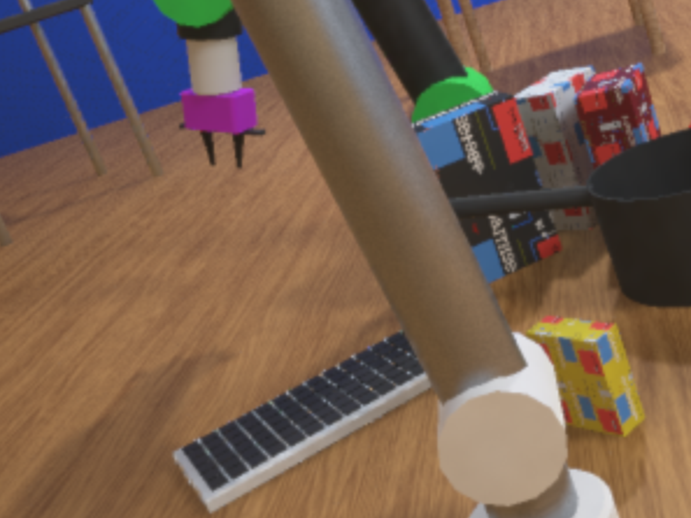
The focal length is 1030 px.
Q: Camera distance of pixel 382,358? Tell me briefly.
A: Approximately 1047 mm.
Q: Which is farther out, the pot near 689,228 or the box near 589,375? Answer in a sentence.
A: The pot is the farther one.
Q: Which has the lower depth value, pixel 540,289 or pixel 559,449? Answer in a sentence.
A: Pixel 559,449 is closest.
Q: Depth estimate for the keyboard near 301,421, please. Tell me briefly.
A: 985 mm from the camera.
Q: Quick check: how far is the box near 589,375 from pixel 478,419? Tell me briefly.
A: ~197 mm
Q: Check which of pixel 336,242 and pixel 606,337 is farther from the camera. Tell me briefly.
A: Farther: pixel 336,242
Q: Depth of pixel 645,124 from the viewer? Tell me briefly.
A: Roughly 1121 mm.
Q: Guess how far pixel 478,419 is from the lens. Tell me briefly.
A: Depth: 612 mm.
